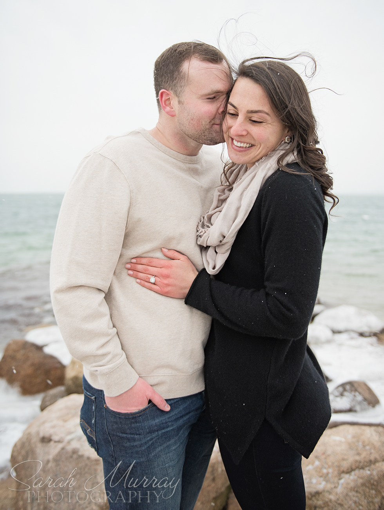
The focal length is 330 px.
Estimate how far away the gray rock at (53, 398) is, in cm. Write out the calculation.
Endpoints: (40, 405), (65, 389)
Actual size ~ 32.5 cm
Size in the image = sqrt((65 - 40)**2 + (405 - 389)**2) = 30 px
Distance from the camera = focal length * actual size / size in the image = 330 * 32.5 / 30 = 357.5 cm
